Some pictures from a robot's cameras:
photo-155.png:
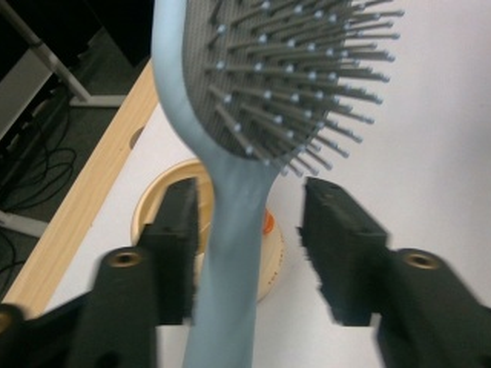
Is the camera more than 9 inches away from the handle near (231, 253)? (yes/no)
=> No
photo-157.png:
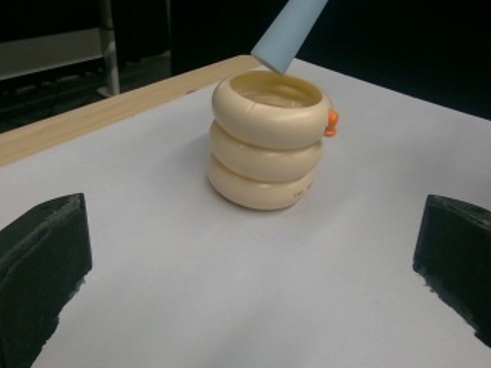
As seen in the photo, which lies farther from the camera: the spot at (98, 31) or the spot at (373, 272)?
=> The spot at (98, 31)
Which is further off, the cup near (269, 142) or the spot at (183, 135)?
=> The spot at (183, 135)
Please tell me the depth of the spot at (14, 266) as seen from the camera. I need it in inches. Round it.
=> 2 inches
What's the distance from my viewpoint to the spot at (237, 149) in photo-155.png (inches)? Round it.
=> 4 inches
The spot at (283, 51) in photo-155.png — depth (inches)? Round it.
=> 4 inches
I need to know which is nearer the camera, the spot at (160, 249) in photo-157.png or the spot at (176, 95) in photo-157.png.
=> The spot at (160, 249) in photo-157.png
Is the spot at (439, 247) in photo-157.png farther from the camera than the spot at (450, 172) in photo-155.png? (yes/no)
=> No
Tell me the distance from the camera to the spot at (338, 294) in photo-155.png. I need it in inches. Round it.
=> 3 inches
